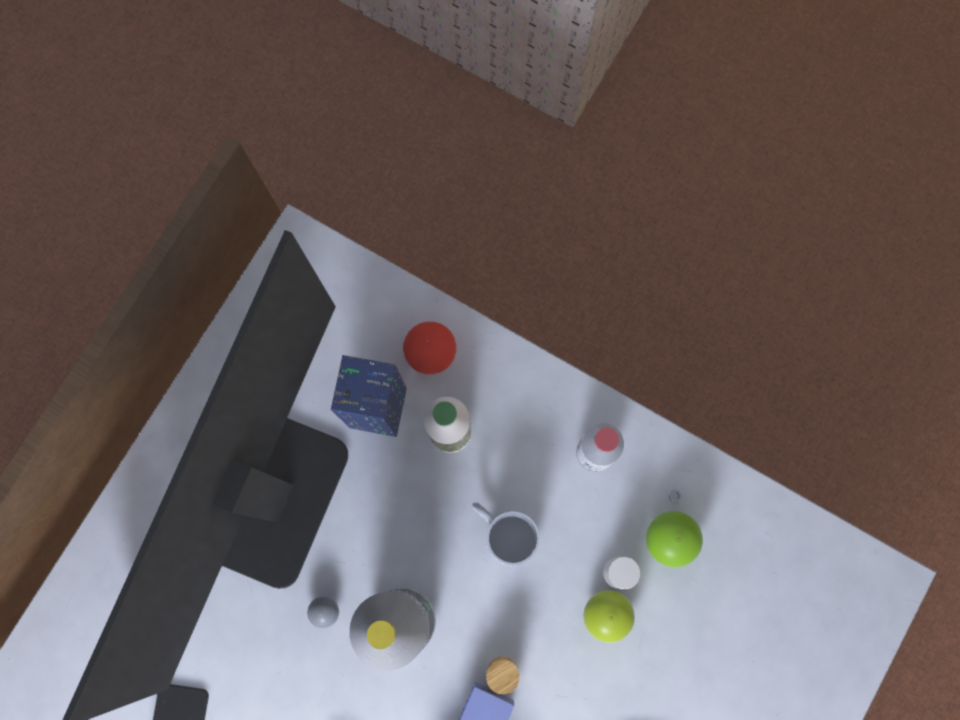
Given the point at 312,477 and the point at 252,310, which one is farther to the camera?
the point at 312,477

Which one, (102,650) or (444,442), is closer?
(102,650)

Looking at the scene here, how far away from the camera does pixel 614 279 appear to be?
90.28 inches

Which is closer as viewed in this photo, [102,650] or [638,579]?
[102,650]

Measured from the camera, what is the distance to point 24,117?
7.795ft

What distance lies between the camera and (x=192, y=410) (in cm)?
153.5

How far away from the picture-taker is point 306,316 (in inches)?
52.24

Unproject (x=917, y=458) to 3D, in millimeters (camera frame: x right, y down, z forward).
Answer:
(890, 200, 2216)

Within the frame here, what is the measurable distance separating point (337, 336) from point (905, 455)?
1.280 m

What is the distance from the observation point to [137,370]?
5.053 ft

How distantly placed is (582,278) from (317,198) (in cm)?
59.2

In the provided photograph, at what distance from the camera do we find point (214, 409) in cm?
111.1

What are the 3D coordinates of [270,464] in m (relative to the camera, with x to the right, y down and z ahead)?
(-0.290, 0.145, 1.510)

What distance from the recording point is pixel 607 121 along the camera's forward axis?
2.360m

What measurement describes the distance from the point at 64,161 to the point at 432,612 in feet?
4.797

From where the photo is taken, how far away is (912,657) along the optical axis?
2.143 metres

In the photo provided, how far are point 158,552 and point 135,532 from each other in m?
0.420
